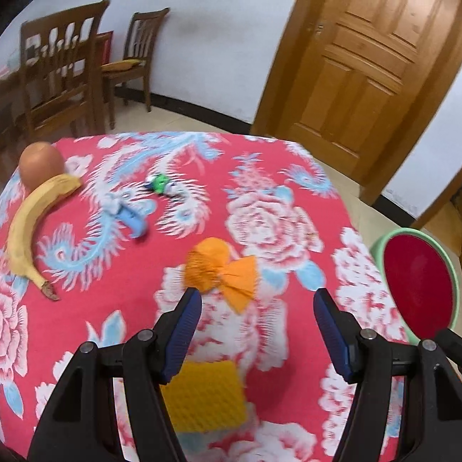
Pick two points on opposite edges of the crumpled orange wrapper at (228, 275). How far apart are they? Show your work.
Actual size ≈ 6.6 cm
Edge pixels: (188, 255), (256, 290)
Size in pixels = √((256 - 188)² + (290 - 255)²) = 76 px
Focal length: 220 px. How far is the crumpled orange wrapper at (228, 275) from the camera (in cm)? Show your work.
Distance = focal length × actual size / size in pixels = 220 × 6.6 / 76 = 19.1 cm
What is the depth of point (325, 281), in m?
0.229
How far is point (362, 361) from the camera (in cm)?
6.4
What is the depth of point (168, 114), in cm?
144.9
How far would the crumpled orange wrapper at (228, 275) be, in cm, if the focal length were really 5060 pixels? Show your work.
Distance = focal length × actual size / size in pixels = 5060 × 6.6 / 76 = 439.4 cm
